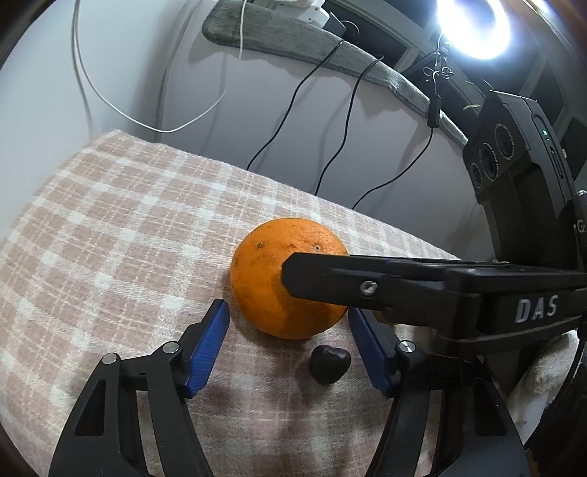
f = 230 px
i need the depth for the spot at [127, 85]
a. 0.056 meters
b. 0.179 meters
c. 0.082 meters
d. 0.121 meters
b.
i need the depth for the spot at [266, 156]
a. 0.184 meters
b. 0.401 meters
b.
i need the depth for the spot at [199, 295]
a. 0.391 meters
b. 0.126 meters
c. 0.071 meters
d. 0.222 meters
b.
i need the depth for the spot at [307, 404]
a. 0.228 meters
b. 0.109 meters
b.
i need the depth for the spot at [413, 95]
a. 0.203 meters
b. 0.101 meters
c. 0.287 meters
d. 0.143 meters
c.
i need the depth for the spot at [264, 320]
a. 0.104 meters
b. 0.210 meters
a.
